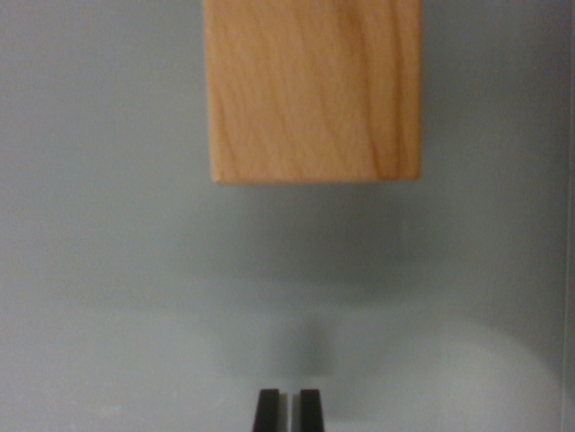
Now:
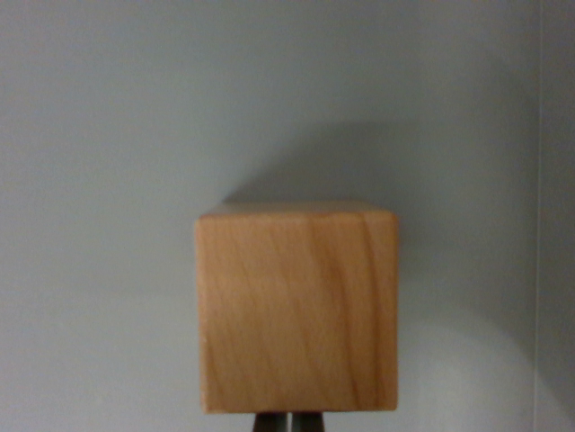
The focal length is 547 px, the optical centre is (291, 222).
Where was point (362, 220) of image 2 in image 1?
out of view
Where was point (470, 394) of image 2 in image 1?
[492, 176]
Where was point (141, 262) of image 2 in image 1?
[145, 29]
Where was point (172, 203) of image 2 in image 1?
out of view
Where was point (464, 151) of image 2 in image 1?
out of view
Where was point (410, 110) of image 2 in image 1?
out of view
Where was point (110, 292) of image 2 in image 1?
[113, 63]
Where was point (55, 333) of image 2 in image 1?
[55, 107]
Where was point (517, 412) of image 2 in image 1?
[542, 196]
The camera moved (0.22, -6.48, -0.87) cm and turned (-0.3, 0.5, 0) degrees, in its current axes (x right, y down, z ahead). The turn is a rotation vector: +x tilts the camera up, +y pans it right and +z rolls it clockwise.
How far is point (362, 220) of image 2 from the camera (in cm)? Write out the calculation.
Match in image 1: out of view, so can't triangulate
Estimated depth ≈ 11.6 cm
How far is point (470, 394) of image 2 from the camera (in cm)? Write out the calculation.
Match in image 1: (492, 176)
Lens distortion: small
Corrected for the turn = (492, 176) rotated by (0.3, -0.5, 0) degrees = (487, 173)
Disparity in y = 173 - 394 = -221 px
Pixels from centre = 173 - 222 = -49 px
Depth = (focal length × move down - pixels from centre × move ahead) / disparity = (547 × (-6.48) - (-49) × (-0.87)) / (-221) = (-3544.56 - 42.63) / (-221) = -3587.19 / (-221) = 16.2 cm
